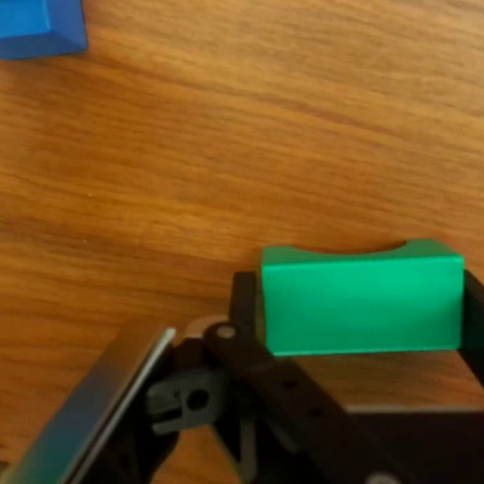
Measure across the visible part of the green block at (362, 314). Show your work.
Actual size ≈ 3.1 cm
Endpoints: (360, 253), (364, 353)
Size in pixels = sqrt((364 - 360)^2 + (353 - 253)^2) = 100 px
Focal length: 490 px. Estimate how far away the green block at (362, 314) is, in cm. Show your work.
Depth = focal length * actual size / size in pixels = 490 * 3.1 / 100 = 15.2 cm
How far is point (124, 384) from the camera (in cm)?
9.9
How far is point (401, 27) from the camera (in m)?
0.162
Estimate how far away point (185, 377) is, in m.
0.112
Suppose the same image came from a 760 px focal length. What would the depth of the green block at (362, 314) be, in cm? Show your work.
Depth = focal length * actual size / size in pixels = 760 * 3.1 / 100 = 23.6 cm
